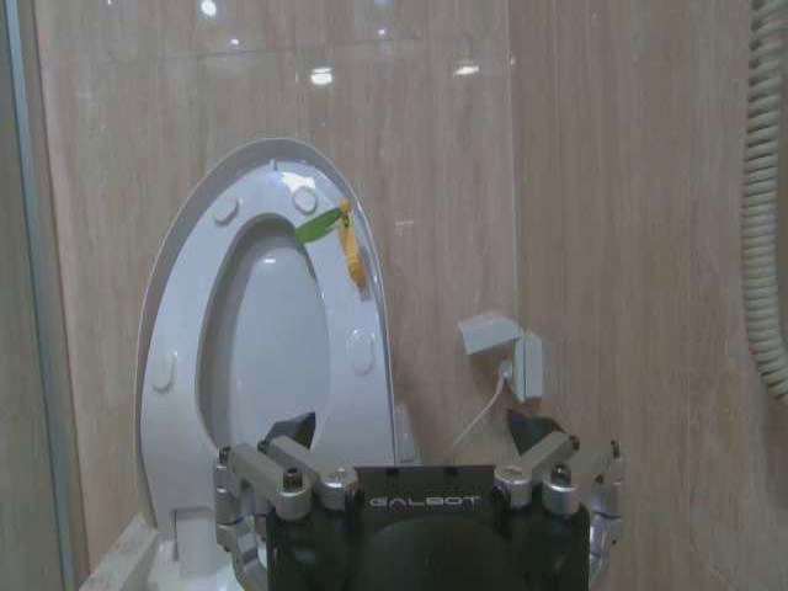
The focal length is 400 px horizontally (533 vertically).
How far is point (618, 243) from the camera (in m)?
0.517
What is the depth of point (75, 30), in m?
0.895
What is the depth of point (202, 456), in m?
0.579
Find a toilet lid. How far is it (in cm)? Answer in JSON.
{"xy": [261, 333], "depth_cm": 65.4}
